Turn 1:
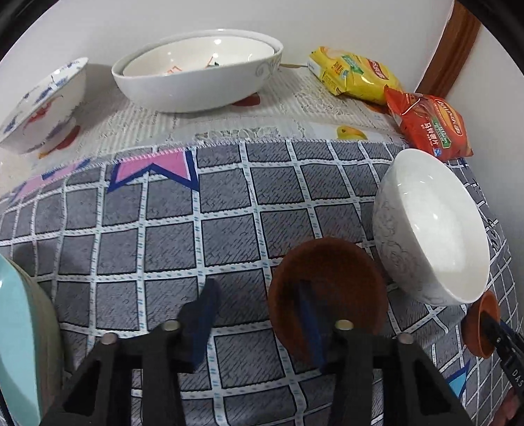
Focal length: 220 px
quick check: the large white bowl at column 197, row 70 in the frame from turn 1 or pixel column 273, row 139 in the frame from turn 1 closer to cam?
the large white bowl at column 197, row 70 in the frame from turn 1

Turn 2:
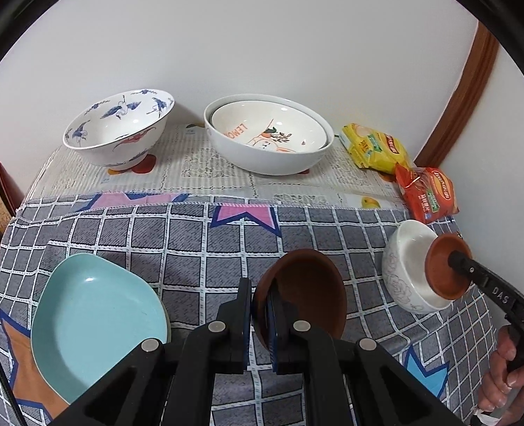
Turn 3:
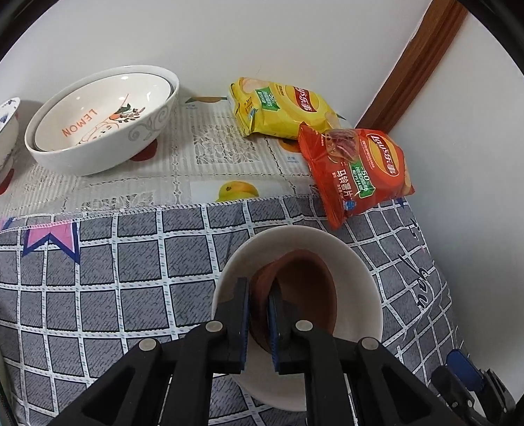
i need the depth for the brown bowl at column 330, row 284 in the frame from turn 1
12.0 cm

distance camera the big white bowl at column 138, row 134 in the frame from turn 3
15.9 cm

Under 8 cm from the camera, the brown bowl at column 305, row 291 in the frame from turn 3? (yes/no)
no

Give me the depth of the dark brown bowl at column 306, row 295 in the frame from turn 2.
12.8 cm

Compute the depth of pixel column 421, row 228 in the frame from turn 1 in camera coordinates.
14.6 cm

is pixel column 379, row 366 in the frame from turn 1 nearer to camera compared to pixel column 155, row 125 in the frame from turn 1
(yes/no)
yes

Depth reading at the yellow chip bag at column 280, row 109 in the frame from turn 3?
25.5 cm

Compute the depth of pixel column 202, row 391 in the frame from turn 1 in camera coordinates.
8.6 cm

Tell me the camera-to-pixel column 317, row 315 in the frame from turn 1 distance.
8.1 cm

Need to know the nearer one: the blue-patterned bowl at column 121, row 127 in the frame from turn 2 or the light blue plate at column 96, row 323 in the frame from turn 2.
the light blue plate

